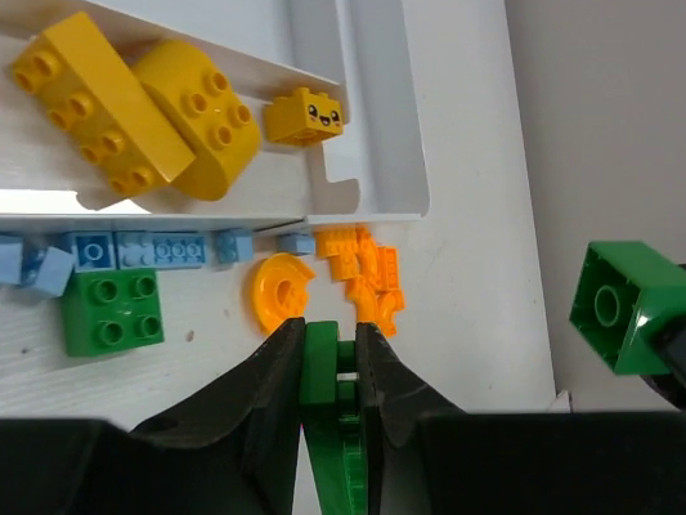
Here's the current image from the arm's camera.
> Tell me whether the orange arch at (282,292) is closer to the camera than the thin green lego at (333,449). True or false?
False
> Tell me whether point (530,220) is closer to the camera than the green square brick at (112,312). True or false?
False
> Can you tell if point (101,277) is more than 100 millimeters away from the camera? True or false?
True
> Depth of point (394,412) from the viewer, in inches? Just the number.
3.1
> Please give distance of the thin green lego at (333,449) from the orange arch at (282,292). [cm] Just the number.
16.3
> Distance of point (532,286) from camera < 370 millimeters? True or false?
False
